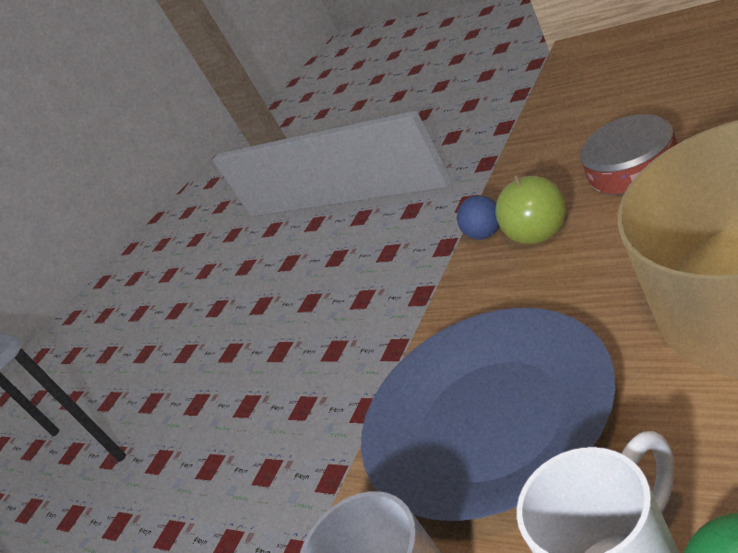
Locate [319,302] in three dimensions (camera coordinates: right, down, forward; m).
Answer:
(-0.143, 0.076, 2.389)

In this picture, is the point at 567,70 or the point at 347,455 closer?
the point at 567,70

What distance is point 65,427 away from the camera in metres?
2.52

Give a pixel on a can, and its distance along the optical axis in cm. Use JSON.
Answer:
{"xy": [624, 150], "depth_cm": 74.5}

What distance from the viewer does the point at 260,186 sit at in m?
2.88

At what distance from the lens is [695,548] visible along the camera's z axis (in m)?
0.42

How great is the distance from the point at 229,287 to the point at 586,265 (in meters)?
2.10

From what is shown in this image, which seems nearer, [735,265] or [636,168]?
[735,265]

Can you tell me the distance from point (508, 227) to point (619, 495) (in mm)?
316

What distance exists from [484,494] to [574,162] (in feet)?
1.31

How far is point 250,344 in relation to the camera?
239.3 centimetres

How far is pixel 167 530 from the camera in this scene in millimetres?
1956

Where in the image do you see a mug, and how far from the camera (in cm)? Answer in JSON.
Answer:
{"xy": [599, 501], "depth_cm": 48.4}

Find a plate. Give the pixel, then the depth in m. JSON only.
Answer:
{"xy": [485, 411], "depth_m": 0.629}

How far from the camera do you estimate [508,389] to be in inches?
24.99

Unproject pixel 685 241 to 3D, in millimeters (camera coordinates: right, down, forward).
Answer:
(250, -27, 651)

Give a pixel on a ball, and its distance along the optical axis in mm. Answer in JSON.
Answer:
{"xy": [478, 217], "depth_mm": 776}

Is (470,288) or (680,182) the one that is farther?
(470,288)

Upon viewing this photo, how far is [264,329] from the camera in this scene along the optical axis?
2.42 metres

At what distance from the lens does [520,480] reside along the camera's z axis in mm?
559

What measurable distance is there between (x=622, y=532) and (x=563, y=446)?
77mm
